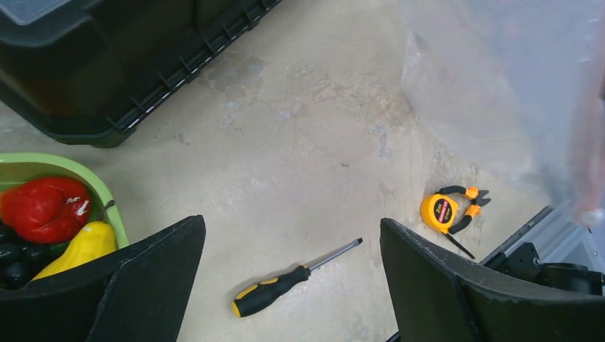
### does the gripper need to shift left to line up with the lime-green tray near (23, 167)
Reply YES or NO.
YES

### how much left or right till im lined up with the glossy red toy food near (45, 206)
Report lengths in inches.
Left: 8.3 inches

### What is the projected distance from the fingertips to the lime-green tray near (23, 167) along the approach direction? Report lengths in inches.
3.7 inches

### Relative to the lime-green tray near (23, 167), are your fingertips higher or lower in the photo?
Lower

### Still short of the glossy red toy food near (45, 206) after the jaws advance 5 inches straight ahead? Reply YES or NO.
NO

